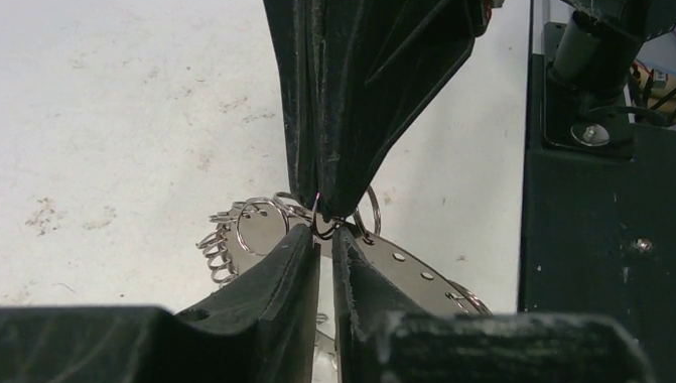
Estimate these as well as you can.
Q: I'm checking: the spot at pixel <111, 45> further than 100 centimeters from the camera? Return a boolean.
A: False
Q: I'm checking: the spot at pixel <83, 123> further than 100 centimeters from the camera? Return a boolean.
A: False
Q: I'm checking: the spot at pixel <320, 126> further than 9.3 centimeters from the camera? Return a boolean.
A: True
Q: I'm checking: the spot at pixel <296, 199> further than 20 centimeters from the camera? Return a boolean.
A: False
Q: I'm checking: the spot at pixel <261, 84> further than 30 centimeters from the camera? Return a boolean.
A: True
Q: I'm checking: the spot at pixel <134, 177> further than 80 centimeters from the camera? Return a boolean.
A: False
